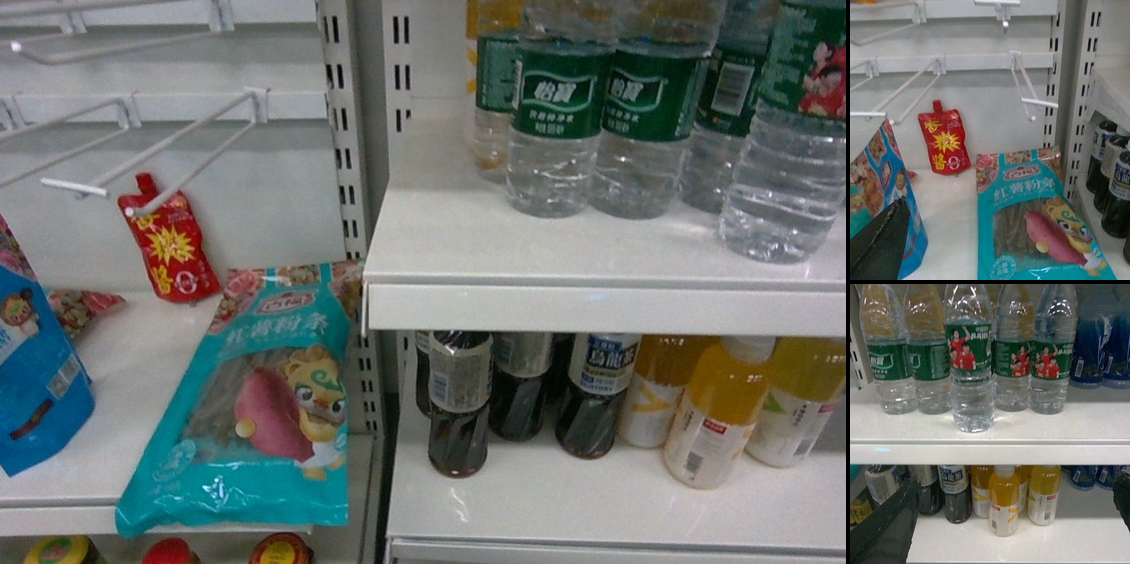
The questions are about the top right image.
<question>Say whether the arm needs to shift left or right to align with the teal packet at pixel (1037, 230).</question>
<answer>right</answer>
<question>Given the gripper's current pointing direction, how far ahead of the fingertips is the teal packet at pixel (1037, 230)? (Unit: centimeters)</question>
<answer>around 27.8 cm</answer>
